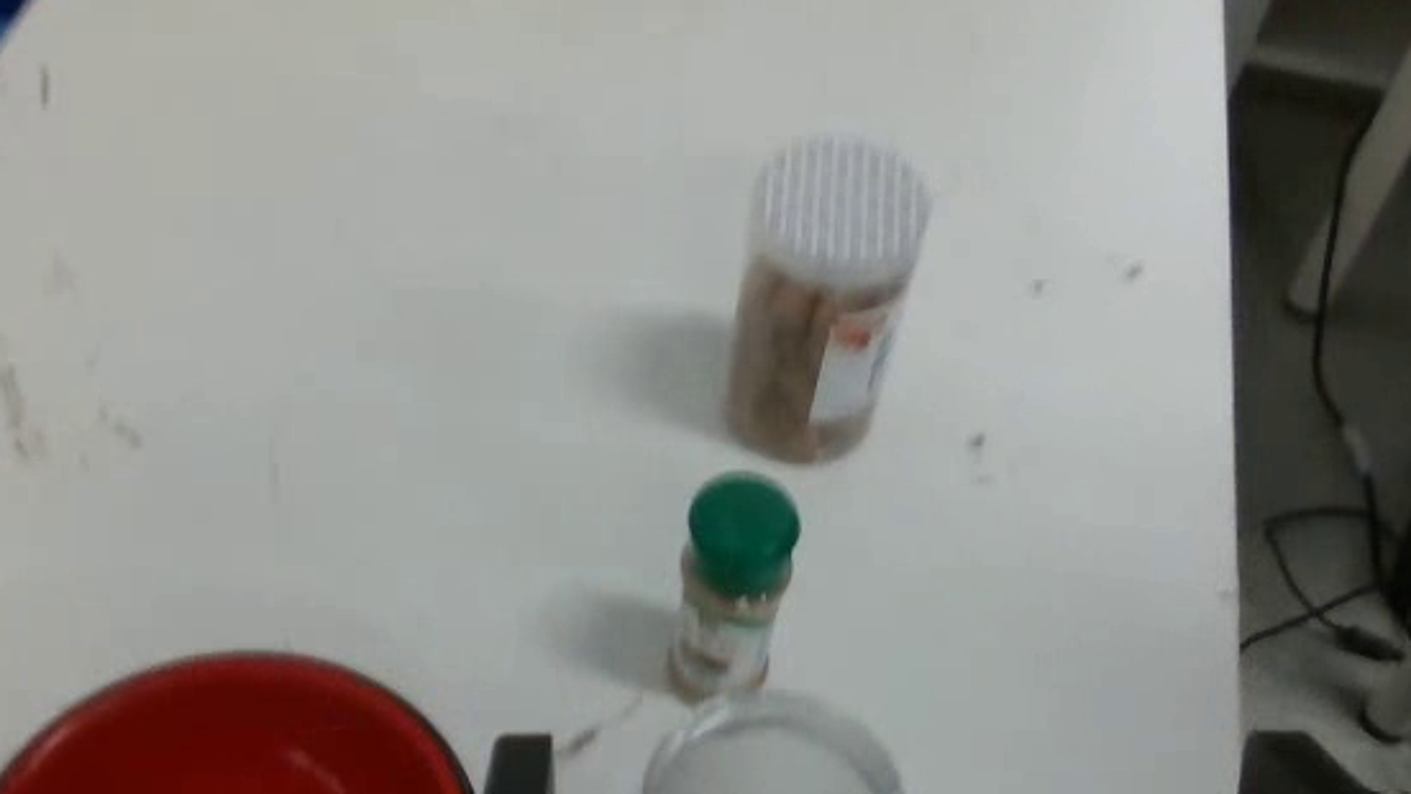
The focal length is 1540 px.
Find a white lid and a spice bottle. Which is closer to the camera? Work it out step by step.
White lid: at (838, 208), depth ≈ 54.8 cm
Spice bottle: at (741, 516), depth ≈ 49.4 cm
Comparison: 49.4 < 54.8
Closer to the camera: spice bottle
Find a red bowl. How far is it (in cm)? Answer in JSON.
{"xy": [218, 779], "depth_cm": 52.1}
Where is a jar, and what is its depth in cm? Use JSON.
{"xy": [772, 759], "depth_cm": 37.2}
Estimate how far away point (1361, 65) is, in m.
1.35
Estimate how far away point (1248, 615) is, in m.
1.29
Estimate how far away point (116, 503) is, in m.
0.61
